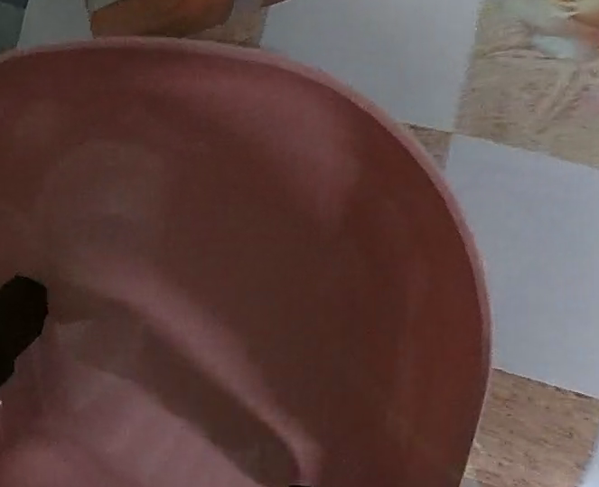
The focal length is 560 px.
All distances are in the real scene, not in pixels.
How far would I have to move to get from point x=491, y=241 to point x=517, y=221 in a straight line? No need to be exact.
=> As the crow flies, point x=491, y=241 to point x=517, y=221 is 11 millimeters.
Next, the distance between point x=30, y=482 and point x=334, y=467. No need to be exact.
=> As the crow flies, point x=30, y=482 to point x=334, y=467 is 89 millimeters.
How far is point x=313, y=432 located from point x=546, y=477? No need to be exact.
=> Between point x=313, y=432 and point x=546, y=477, the distance is 100 millimeters.
